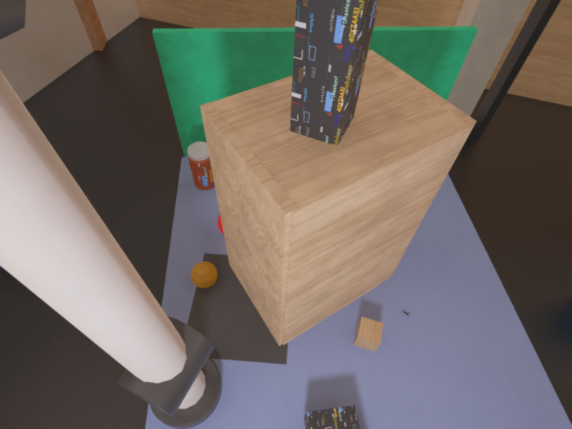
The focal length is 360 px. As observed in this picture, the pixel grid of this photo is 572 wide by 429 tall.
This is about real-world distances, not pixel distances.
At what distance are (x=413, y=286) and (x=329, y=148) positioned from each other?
539 mm

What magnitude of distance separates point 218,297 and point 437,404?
0.51 meters

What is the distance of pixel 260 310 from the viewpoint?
79.2 centimetres

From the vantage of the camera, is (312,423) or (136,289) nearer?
(136,289)

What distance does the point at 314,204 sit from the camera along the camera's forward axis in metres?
0.42

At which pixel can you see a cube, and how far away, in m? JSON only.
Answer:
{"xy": [368, 334], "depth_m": 0.753}

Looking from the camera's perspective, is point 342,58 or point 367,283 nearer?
point 342,58

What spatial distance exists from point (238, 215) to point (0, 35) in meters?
0.42

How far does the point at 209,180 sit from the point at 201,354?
0.55 metres

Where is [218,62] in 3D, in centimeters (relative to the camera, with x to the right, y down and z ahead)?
(-18.1, -40.8, 96.7)

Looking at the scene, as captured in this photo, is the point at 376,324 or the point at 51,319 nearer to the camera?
the point at 376,324

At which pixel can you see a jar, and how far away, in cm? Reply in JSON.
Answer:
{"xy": [200, 166], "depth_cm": 96.1}

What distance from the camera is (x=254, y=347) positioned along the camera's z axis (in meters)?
0.78

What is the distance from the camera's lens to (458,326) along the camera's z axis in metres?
0.82

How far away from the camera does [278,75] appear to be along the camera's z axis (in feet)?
3.32

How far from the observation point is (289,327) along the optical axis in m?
0.71

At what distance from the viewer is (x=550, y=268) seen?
1.92 m

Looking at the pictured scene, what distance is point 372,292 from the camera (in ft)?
2.83

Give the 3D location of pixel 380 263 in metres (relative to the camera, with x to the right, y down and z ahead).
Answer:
(0.196, 0.102, 0.751)
